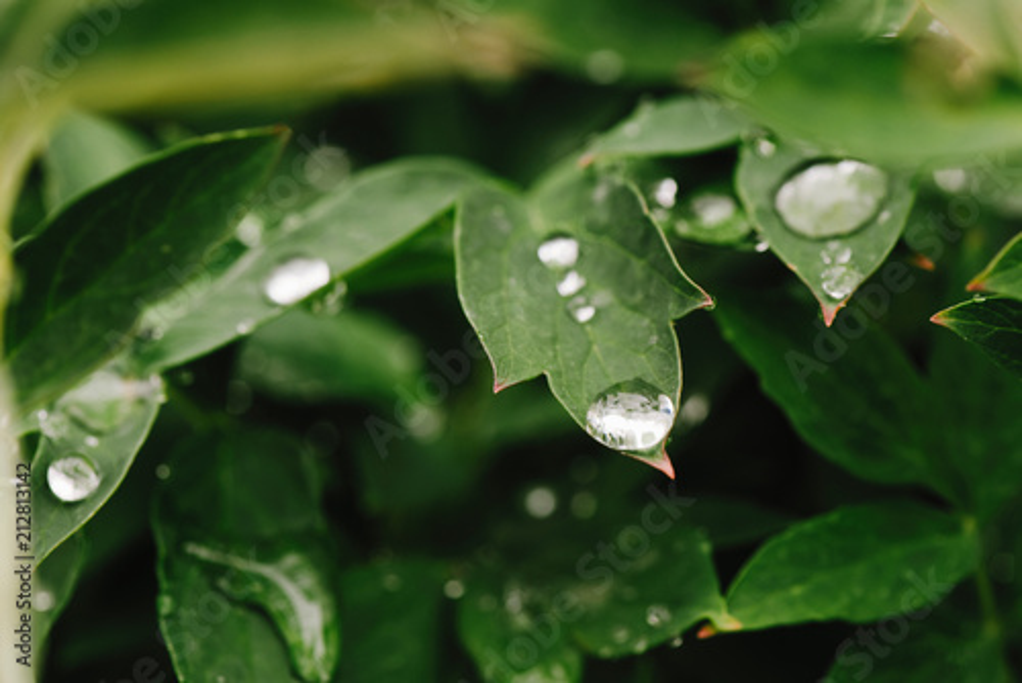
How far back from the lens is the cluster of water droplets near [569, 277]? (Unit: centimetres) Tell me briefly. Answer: From the lens, the cluster of water droplets near [569, 277] is about 10.7 centimetres away.
